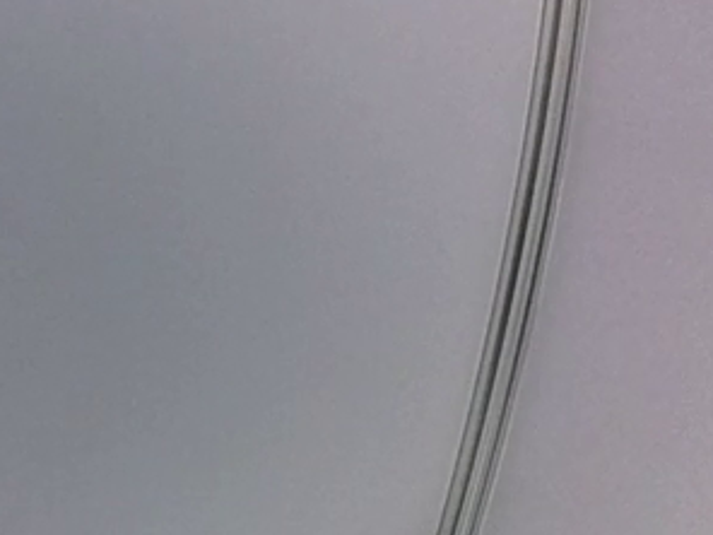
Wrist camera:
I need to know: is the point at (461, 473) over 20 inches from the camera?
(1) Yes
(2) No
(1) Yes
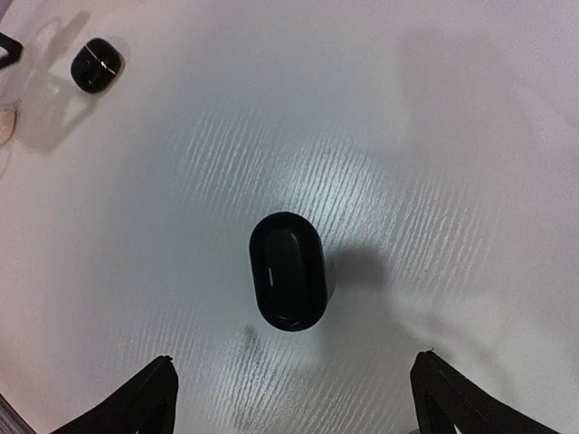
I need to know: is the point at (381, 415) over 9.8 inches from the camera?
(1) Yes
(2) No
(2) No
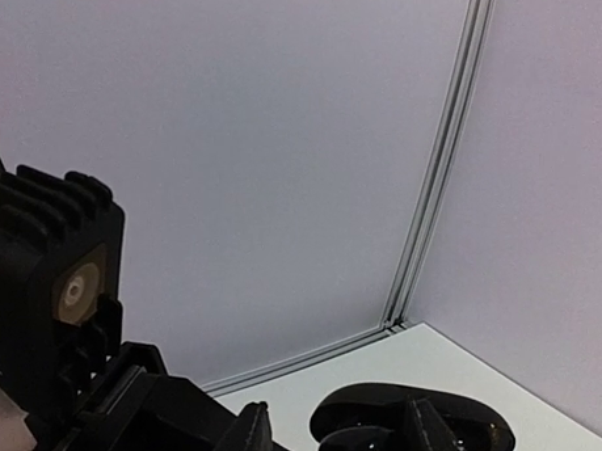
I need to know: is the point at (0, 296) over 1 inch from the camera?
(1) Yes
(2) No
(1) Yes
